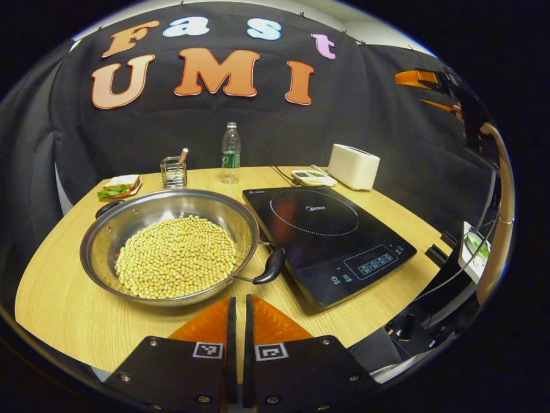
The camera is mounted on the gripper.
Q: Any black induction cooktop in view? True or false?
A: true
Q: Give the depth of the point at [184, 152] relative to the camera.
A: 42.0 cm
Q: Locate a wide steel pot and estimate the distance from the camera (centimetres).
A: [141, 221], 28.6 cm
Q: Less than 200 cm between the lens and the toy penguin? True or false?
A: no toy penguin in view
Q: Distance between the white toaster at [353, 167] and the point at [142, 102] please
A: 90.7 cm
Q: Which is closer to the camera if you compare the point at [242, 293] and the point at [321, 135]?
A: the point at [242, 293]
